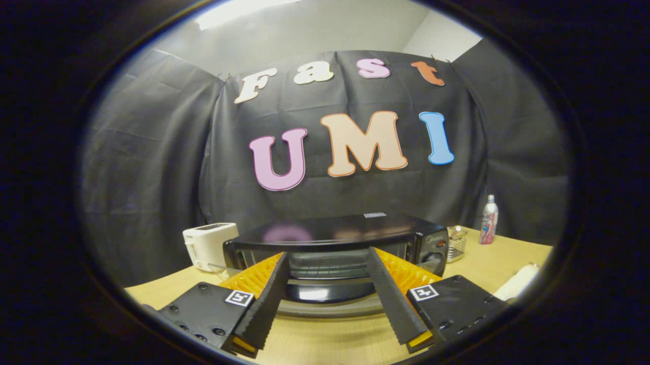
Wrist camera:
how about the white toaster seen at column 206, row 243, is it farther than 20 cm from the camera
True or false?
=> true
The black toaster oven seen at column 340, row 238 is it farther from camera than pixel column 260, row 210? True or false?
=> false
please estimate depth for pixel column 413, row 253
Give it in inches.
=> Depth: 7.4 in.
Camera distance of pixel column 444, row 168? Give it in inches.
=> It's roughly 25.4 in from the lens.
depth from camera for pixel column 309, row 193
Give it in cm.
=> Close to 70.7 cm.
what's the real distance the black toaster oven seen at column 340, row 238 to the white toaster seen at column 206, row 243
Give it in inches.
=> Best guess: 18.1 in.
